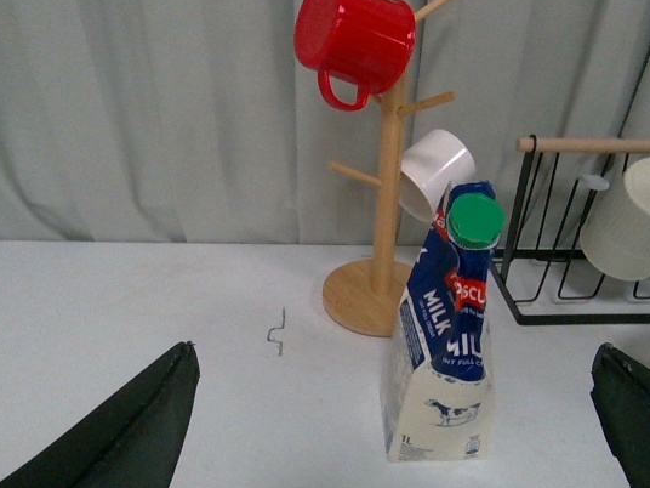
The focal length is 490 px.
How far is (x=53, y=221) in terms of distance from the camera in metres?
0.614

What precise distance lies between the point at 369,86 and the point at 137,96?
10.33 inches

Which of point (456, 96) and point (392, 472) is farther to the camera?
point (456, 96)

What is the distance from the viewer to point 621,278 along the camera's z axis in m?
0.461

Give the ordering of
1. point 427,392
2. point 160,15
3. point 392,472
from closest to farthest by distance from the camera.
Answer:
point 427,392, point 392,472, point 160,15

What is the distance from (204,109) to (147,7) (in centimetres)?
10.4

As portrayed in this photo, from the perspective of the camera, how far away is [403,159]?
46.2cm

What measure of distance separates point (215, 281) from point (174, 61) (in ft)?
0.779

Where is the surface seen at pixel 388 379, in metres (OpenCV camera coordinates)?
(0.056, 0.118, 0.420)

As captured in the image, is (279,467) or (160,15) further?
(160,15)

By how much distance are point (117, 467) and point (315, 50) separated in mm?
331

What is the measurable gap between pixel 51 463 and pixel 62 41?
497 millimetres

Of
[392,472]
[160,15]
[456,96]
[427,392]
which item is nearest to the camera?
[427,392]

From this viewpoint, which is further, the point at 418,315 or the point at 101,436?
the point at 418,315

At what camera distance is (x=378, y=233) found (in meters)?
0.477

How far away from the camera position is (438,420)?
33.0 centimetres

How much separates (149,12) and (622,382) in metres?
0.480

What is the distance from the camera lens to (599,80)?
48.2 cm

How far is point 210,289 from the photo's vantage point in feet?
1.797

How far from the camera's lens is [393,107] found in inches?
16.02

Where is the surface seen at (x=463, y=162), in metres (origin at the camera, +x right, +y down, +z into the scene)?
(0.133, -0.078, 0.460)

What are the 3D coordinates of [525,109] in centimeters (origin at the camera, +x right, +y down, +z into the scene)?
(21.6, -14.4, 51.3)

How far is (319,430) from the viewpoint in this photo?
1.271 feet
